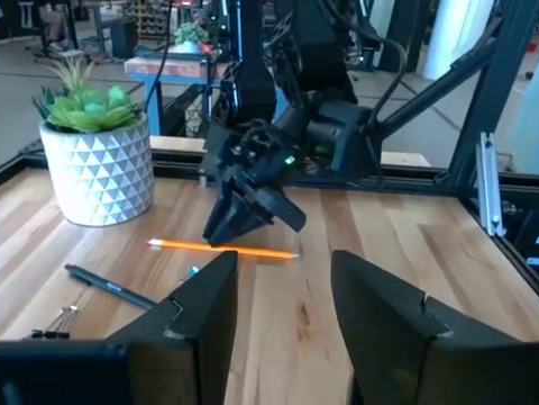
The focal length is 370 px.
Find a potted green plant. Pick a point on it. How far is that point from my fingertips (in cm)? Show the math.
Where the fingertips would meet: at (292, 269), depth ~ 11.0 cm
Potted green plant: at (92, 128), depth ~ 42.0 cm
Ahead = object depth - fingertip depth = 42.0 - 11.0 = 31.0 cm
Right of the fingertips ~ -20.2 cm
Down from the fingertips ~ -10.8 cm
Distance = sqrt(ahead**2 + right**2 + down**2) = sqrt(31.0**2 + (-20.2)**2 + (-10.8)**2) = 38.5 cm
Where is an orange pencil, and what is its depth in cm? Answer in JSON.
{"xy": [157, 242], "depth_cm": 45.6}
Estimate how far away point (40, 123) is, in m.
0.449
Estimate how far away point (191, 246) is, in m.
0.452
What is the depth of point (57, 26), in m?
5.183
